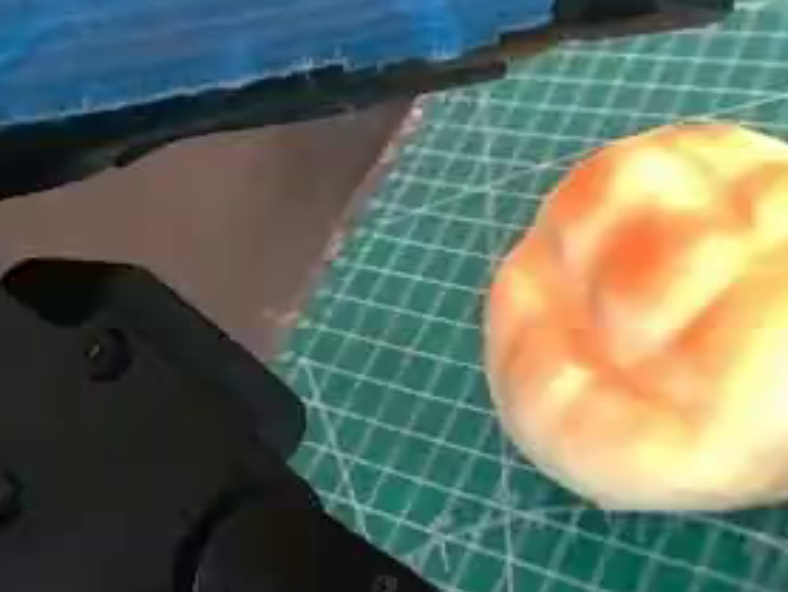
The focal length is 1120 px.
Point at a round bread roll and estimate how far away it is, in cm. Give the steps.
Location: (690, 301)
Edges: (687, 123), (687, 508)
Span in pixels = 508 − 123 = 385 px
Actual span ≈ 7.1 cm
Distance = focal length × actual span ÷ span in pixels = 1120 × 7.1 ÷ 385 = 20.7 cm
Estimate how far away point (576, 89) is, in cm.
29.8
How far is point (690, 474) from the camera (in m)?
0.19
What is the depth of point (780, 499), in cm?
19.5
